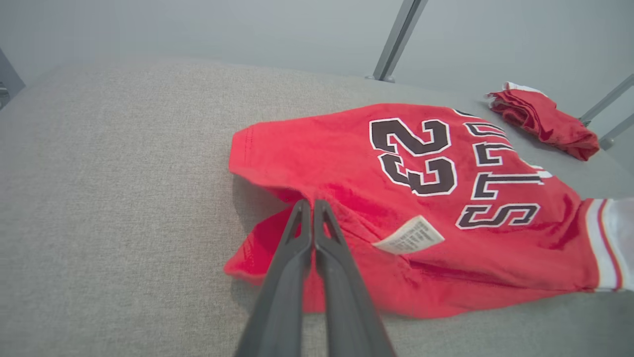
farther item, the surface at (247, 103) vs the red cloth at (421, 198) ... The surface at (247, 103)
distance from camera to the surface at (381, 200) ... 20 cm
depth at the surface at (450, 199) ... 22 cm
sensor-to-surface at (97, 66) distance ... 31 cm
the surface at (92, 209) z-depth ... 19 cm
distant one of the surface at (375, 51), the surface at (86, 230) ... The surface at (375, 51)
estimated 3D distance, the surface at (97, 66) to the surface at (381, 200) ... 40 cm
d(the red cloth at (421, 198), the surface at (86, 230)) ... 27 cm
